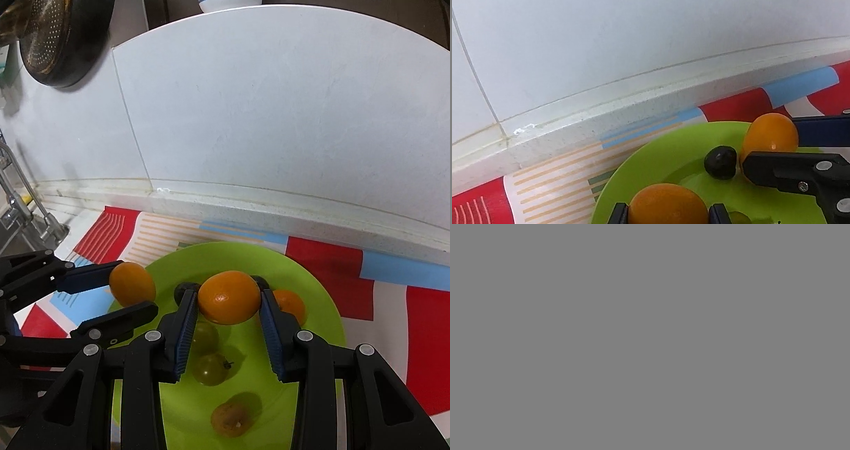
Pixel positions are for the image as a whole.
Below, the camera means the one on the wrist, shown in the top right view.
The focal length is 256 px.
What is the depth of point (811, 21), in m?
0.277
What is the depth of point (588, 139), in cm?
22.7
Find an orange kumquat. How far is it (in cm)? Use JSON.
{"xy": [668, 217], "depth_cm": 10.3}
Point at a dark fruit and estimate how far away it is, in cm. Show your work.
Position in the image: (720, 162)
Endpoints: (720, 145), (720, 179)
Size in the image = 179 - 145 = 34 px
Actual size ≈ 2.7 cm
Distance from the camera = focal length * actual size / size in the image = 256 * 2.7 / 34 = 20.3 cm
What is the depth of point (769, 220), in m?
0.180
